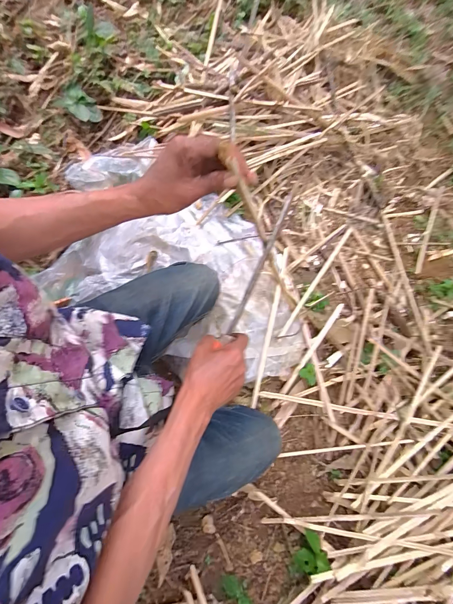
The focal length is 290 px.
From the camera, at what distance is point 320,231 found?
31.36 inches

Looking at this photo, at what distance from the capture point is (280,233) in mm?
798

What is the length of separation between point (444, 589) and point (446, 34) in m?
1.62

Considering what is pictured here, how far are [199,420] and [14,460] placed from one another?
0.701 feet

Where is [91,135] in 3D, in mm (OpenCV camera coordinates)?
(-411, -505, 874)

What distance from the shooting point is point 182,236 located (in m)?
0.78

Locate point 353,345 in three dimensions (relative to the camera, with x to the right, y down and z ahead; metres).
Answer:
(0.305, 0.103, 0.689)

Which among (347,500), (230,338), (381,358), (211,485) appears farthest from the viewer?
(381,358)

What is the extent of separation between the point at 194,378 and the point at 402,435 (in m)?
0.51

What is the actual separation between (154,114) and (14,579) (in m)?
0.99

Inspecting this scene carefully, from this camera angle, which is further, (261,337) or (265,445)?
(261,337)

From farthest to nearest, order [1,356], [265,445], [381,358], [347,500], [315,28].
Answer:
[315,28] > [381,358] > [347,500] > [265,445] > [1,356]

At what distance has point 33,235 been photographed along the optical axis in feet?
1.03

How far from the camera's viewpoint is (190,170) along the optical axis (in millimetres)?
301

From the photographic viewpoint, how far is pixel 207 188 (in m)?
0.30

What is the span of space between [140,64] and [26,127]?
16.22 inches

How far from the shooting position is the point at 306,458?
637mm

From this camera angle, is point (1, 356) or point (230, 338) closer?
point (1, 356)

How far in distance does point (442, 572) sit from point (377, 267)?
0.63 meters

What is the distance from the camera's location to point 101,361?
37.4 cm

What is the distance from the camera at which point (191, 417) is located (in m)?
0.34

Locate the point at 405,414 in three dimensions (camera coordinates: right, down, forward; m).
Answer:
(0.376, 0.237, 0.604)

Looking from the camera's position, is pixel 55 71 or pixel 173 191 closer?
pixel 173 191
